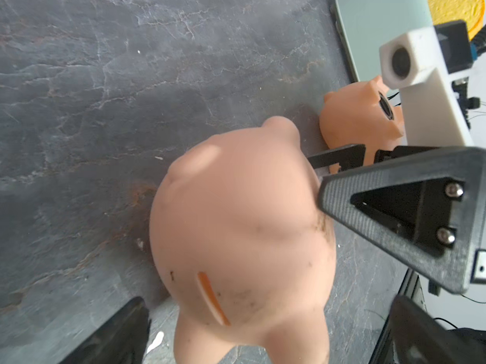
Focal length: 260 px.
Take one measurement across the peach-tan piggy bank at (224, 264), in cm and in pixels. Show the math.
Physical span ≈ 8.5 cm
Opposite edges: (161, 278), (334, 241)
Span in pixels = √((334 − 161)² + (278 − 241)²) = 177 px
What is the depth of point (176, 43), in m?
0.212
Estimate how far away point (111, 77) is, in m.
0.166
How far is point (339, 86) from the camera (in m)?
0.511
